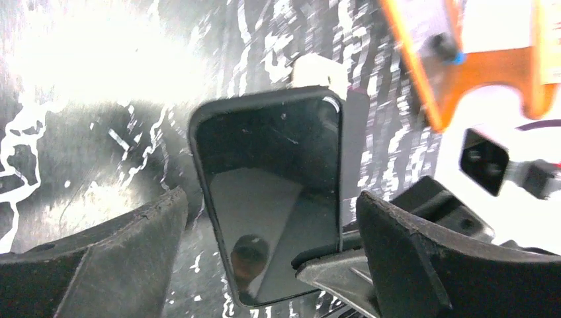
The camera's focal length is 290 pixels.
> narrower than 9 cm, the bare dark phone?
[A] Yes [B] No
[A]
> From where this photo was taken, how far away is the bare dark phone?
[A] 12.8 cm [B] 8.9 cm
[A]
